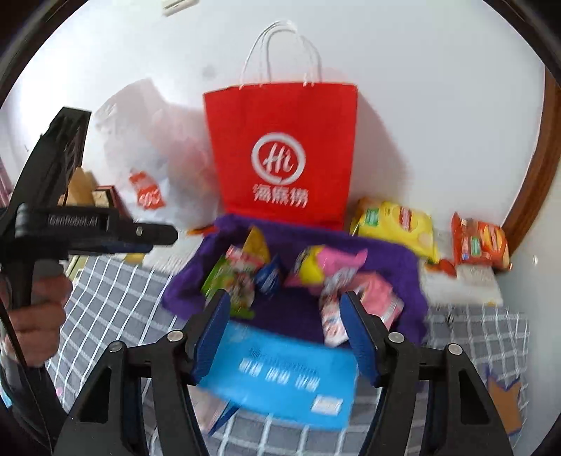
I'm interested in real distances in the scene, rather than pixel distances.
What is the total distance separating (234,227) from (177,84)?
0.338 metres

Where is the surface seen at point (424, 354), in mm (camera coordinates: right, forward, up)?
(55, 63, -45)

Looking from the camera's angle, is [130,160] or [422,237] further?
[422,237]

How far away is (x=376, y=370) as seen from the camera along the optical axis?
62mm

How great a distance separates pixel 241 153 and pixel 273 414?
34.8cm

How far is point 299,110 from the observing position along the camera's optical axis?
0.254 metres

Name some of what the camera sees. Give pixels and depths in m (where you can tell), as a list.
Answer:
- orange packet [480, 242]
- red paper bag [281, 154]: 0.309 m
- purple towel [393, 260]: 0.329 m
- light blue pack [281, 379]: 0.174 m

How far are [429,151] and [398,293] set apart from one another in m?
0.274

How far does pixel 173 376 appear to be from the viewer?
5.2 centimetres

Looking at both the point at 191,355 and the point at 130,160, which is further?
the point at 130,160

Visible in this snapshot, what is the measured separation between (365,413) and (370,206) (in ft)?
1.157

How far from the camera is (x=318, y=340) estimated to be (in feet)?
0.810

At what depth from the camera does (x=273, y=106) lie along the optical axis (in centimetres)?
25.8

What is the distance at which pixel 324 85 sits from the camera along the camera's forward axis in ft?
0.723

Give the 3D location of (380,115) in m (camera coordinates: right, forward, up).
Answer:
(0.168, 0.310, 0.216)

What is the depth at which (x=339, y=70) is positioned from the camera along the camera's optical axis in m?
0.272

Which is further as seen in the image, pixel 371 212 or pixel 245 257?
pixel 371 212

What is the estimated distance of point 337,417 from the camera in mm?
144
